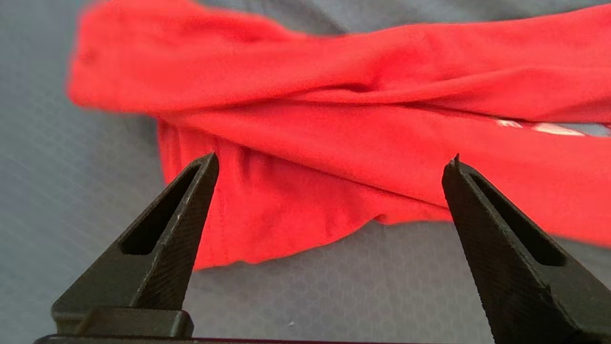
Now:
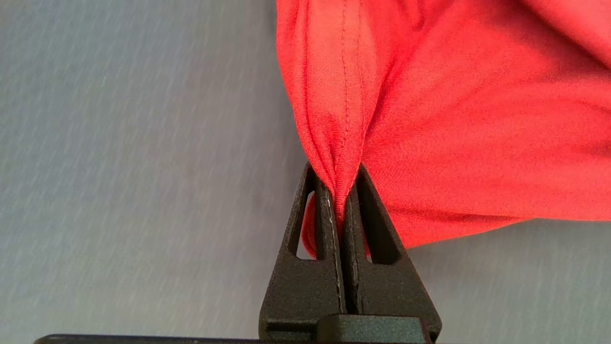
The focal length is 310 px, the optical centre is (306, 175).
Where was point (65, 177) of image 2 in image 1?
out of view
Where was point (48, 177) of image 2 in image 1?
out of view
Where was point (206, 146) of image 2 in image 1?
out of view
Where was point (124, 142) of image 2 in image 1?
out of view
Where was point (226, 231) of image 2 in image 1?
out of view
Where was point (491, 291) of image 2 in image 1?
out of view
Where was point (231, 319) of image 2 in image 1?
out of view
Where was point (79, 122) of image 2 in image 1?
out of view
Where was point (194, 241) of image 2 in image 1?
out of view
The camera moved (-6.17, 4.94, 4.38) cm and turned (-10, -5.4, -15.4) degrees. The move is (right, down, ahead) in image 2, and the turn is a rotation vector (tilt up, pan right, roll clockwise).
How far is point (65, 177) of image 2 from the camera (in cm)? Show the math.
In image 1: out of view, so can't triangulate
Estimated depth: about 14.3 cm
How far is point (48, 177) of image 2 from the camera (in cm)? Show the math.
In image 1: out of view, so can't triangulate
Estimated depth: about 14.3 cm
